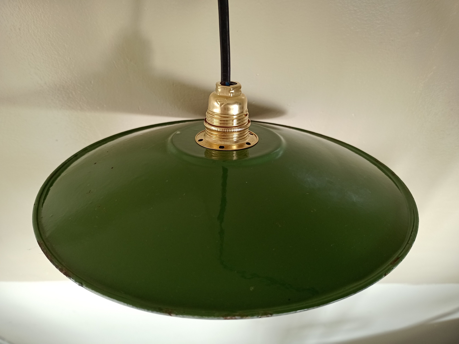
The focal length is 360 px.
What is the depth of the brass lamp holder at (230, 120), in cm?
23.7
